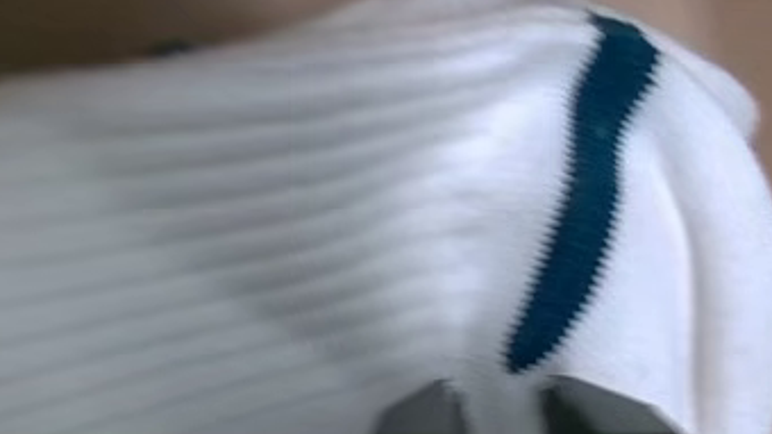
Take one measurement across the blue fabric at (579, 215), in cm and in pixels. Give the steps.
Actual span ≈ 4.4 cm
Edge pixels: (541, 361), (630, 22)
Apparent span = √((630 − 541)² + (361 − 22)²) = 350 px
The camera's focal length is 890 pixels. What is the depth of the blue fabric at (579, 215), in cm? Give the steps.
Distance = focal length × actual span / apparent span = 890 × 4.4 / 350 = 11.2 cm
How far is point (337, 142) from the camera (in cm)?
9.2
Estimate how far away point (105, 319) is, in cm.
8.5
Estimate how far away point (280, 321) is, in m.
0.094
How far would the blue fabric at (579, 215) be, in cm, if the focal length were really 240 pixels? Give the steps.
Distance = focal length × actual span / apparent span = 240 × 4.4 / 350 = 3.0 cm
